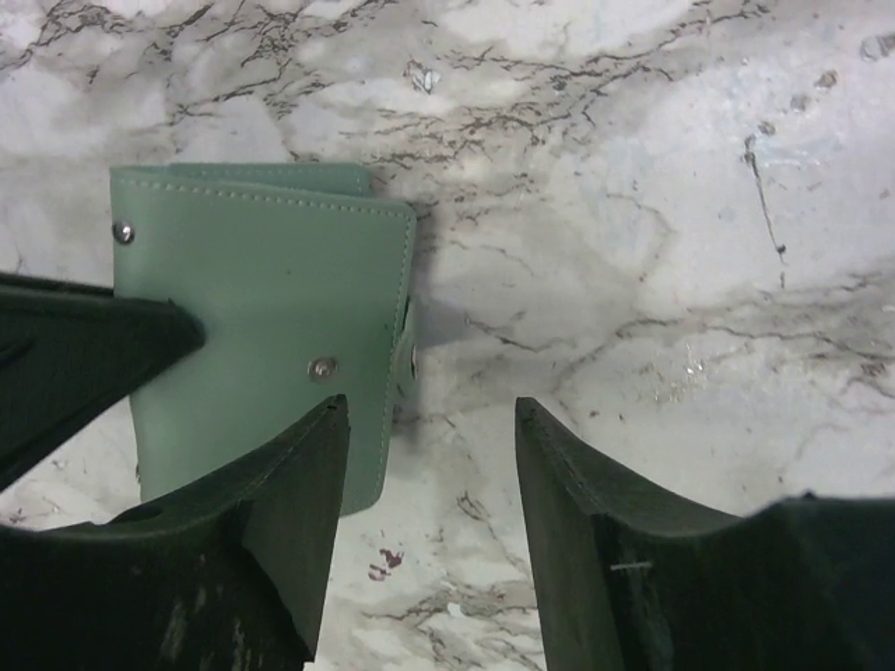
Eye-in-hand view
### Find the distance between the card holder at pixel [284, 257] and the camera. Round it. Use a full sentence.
Along the camera's viewing axis, the card holder is 6 in out.

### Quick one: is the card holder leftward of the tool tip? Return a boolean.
True

